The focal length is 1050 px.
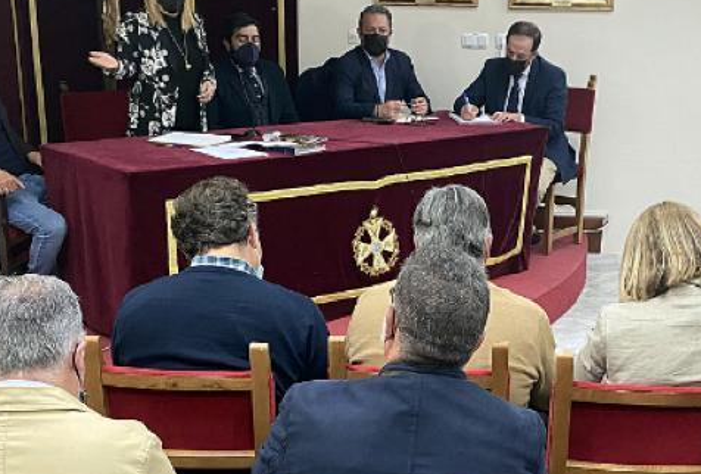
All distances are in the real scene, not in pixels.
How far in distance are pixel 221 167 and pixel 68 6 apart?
2.85 m

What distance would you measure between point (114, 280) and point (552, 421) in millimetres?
2671

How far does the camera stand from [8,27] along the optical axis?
20.8 ft

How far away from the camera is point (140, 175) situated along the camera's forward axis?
14.1 feet

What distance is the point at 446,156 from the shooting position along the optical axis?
5282 millimetres

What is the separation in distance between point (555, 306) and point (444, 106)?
6.59 feet

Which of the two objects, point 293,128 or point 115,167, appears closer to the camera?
point 115,167

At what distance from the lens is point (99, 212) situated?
4.59 meters

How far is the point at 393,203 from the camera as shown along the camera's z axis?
512 centimetres

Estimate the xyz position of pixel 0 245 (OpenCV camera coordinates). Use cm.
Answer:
(-174, 5, 543)

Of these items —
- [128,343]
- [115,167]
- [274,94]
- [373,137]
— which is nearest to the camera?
[128,343]

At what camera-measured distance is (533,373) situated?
2.63m

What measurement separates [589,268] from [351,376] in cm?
452

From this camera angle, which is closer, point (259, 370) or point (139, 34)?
point (259, 370)

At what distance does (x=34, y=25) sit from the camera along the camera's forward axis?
6.54 meters

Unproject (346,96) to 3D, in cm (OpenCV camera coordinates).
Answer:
(-1, -84, 646)

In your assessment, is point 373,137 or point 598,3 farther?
point 598,3

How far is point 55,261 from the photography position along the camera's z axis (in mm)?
5282

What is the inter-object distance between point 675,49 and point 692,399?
16.7 ft

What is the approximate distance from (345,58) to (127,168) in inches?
98.6

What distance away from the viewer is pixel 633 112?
6990 millimetres

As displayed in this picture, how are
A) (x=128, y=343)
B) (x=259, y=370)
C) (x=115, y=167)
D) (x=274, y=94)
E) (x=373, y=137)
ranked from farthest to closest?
1. (x=274, y=94)
2. (x=373, y=137)
3. (x=115, y=167)
4. (x=128, y=343)
5. (x=259, y=370)

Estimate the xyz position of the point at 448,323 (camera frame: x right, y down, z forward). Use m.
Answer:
(0.18, 0.16, 1.90)
